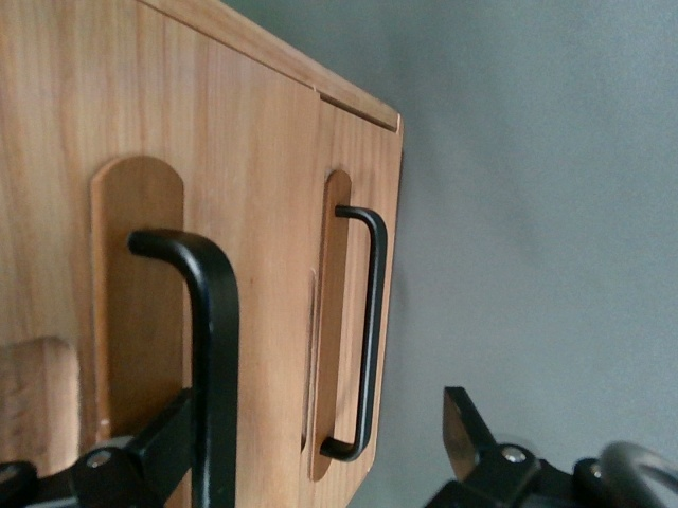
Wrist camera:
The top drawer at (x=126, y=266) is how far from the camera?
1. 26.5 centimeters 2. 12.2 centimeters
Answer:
2
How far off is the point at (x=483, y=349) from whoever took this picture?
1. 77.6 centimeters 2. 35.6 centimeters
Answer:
2
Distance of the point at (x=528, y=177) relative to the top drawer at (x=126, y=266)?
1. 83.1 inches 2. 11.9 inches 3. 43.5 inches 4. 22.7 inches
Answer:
2
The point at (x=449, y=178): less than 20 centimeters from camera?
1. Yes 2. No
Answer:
2
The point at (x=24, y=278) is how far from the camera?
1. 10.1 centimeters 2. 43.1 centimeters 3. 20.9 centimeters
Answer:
1
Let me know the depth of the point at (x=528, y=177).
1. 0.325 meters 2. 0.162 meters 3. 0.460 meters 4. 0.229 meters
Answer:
1
